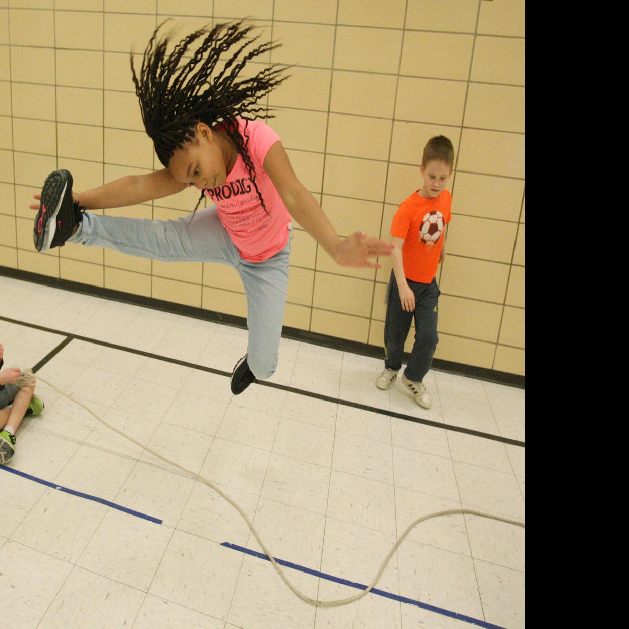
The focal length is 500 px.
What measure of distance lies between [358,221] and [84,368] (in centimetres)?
175

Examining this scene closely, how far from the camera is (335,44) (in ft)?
8.89

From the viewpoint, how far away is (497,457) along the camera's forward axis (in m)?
2.40

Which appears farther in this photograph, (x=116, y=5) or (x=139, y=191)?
(x=116, y=5)

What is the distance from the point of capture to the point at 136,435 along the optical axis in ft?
7.47

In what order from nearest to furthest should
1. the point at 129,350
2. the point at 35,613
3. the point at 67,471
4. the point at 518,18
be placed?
the point at 35,613
the point at 67,471
the point at 518,18
the point at 129,350

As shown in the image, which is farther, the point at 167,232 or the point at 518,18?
the point at 518,18

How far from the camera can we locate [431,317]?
2678mm

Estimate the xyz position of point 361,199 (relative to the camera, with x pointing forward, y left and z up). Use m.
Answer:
(2.92, -0.27, 0.67)

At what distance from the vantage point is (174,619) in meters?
1.53

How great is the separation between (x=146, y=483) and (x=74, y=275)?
7.08 ft

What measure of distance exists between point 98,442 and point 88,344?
37.1 inches

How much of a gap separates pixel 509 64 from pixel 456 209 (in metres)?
0.76

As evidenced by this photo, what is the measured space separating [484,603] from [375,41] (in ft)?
8.64

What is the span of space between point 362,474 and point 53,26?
3263mm

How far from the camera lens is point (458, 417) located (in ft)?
8.86

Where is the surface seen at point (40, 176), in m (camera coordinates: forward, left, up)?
(3.45, 1.89, 0.95)

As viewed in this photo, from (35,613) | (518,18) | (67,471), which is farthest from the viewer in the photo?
(518,18)

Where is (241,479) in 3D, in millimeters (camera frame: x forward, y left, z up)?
(2090, 305, -687)

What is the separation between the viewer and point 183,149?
1.34m

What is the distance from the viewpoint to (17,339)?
2.94 meters

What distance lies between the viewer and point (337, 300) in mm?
3180

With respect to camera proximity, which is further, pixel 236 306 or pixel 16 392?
pixel 236 306
